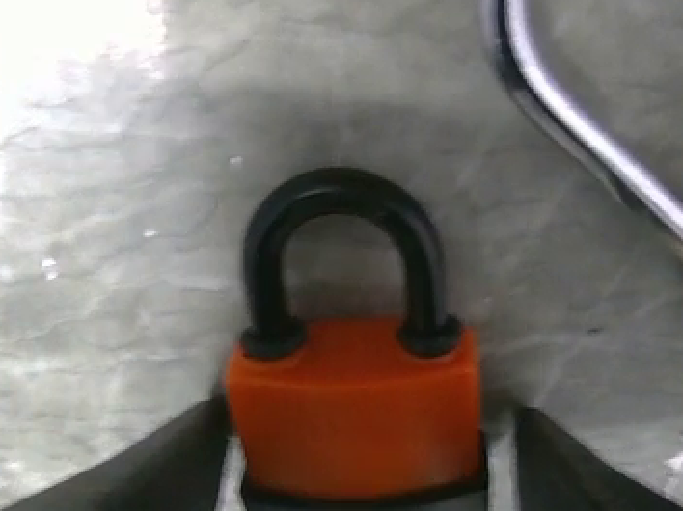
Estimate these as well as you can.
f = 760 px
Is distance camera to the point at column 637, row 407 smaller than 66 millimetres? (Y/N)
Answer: N
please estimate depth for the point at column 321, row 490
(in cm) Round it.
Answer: 13 centimetres or so.
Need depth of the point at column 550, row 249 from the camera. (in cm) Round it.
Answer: 12 centimetres or so.
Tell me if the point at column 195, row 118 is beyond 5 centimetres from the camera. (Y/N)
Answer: Y
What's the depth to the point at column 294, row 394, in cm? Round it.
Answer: About 12 centimetres from the camera.
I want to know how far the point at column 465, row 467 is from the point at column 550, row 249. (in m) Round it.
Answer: Straight line: 0.04 metres.
